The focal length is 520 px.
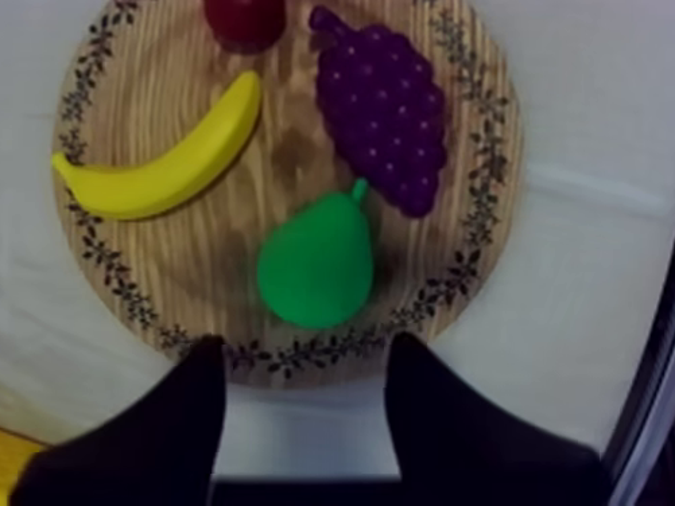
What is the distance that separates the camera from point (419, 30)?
0.321m

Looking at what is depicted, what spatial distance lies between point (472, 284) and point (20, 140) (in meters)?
0.358

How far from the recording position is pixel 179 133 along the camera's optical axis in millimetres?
344

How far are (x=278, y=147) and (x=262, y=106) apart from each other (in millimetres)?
30

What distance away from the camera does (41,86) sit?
0.344m

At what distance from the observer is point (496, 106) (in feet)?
1.061

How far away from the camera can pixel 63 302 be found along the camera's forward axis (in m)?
0.374

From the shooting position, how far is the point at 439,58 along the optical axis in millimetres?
324

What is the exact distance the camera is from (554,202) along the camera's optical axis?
33.4cm

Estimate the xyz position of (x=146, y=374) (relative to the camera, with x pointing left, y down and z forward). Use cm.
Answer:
(14.8, 9.6, 37.9)

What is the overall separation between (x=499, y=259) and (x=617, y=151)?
0.118 m

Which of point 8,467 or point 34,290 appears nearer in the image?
point 8,467

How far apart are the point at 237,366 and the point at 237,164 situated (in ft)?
0.469

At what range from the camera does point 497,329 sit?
13.80 inches

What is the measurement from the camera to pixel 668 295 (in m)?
0.341

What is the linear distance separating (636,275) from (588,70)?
0.150 m

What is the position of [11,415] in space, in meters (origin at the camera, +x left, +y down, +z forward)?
(0.301, 0.153, 0.398)

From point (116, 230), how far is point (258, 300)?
0.115 metres

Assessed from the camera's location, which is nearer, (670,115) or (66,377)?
(670,115)

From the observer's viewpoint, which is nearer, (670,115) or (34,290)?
(670,115)

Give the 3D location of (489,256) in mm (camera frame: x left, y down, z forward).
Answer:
(-100, 2, 332)
